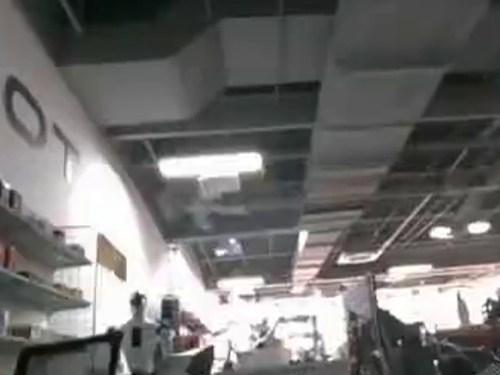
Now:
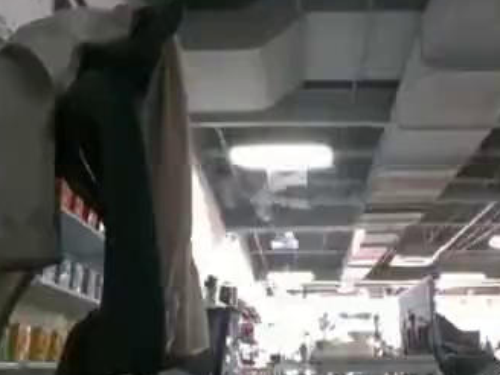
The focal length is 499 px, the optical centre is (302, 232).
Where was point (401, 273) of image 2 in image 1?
[350, 270]
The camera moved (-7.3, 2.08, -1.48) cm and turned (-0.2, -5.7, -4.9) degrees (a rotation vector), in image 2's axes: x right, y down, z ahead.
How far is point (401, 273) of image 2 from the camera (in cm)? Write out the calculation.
In image 1: (350, 270)
Lens distortion: small
With the camera's turn undone = (350, 270) rotated by (0.2, 5.7, 4.9) degrees = (397, 275)
Parallax in x = 397 - 401 = -4 px, too small to triangulate
Estimated depth ≈ 399.2 cm
